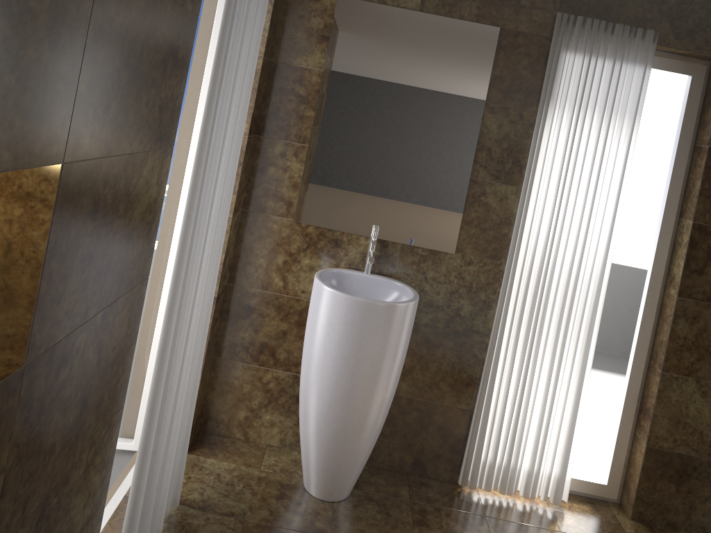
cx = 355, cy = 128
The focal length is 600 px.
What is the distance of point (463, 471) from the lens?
9.07 ft

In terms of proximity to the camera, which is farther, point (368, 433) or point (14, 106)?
point (368, 433)

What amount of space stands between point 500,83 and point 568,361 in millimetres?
1331

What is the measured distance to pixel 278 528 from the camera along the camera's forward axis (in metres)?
2.30

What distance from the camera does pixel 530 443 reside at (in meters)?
2.79

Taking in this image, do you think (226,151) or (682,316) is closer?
(226,151)

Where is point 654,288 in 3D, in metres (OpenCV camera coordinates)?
(1.44, 0.77, 2.89)

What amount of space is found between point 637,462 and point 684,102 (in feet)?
5.67

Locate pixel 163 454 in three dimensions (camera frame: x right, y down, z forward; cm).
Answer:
(-62, 106, 195)

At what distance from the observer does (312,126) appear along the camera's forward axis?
9.20 feet

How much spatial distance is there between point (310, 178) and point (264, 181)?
0.22 m

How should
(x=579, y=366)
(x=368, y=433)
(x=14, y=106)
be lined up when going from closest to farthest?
(x=14, y=106) → (x=368, y=433) → (x=579, y=366)

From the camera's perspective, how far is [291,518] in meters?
2.37

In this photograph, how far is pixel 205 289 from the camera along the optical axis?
7.02 ft

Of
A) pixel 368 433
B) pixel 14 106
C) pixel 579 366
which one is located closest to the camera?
pixel 14 106

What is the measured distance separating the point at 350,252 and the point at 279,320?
0.46 m

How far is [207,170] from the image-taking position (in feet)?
6.10

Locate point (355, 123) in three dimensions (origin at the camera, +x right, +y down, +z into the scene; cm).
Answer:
(0, -2, 280)

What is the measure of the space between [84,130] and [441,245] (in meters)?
2.01

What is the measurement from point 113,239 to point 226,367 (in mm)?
1758

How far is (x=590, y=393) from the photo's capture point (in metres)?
4.32

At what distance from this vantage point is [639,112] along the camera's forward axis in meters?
2.77

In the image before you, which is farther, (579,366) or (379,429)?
(579,366)
